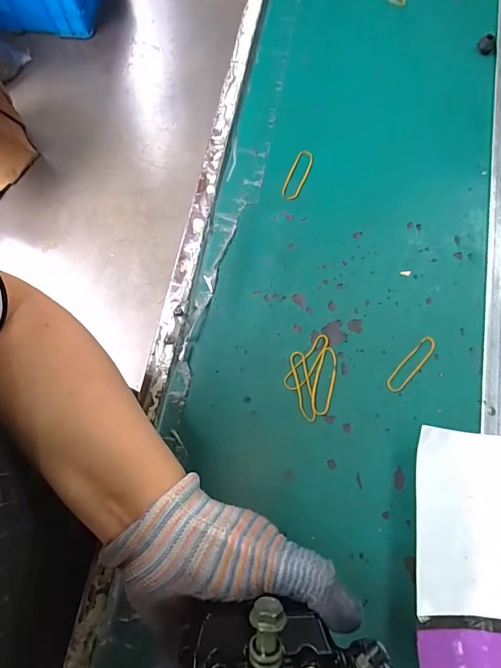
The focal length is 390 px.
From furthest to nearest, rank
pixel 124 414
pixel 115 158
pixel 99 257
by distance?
pixel 115 158, pixel 99 257, pixel 124 414

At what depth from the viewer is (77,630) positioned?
28.0cm

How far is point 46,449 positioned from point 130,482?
5.6 centimetres

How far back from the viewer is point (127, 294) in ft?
3.85

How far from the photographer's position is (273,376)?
334 mm

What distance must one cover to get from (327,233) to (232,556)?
11.29 inches

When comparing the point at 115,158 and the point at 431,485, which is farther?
the point at 115,158

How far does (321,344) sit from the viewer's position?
0.34 meters

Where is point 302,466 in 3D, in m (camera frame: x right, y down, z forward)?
(0.042, 0.107, 0.316)

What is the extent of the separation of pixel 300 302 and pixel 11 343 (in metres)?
0.23

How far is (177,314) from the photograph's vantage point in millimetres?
344

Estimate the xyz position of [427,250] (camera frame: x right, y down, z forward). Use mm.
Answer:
(166, -78, 367)

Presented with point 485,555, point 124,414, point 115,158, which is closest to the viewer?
point 124,414

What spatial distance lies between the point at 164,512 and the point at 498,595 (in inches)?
10.06

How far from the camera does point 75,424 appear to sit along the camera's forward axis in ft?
0.76

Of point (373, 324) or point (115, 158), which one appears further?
point (115, 158)

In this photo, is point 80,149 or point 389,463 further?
point 80,149

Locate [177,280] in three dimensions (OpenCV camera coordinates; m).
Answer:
(-0.066, -0.048, 0.356)

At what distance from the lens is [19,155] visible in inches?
50.26

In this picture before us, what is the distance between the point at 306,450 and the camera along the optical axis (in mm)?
319

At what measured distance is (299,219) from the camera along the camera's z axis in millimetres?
378

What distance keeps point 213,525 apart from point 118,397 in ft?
0.34

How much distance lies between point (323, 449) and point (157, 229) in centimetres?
105.8
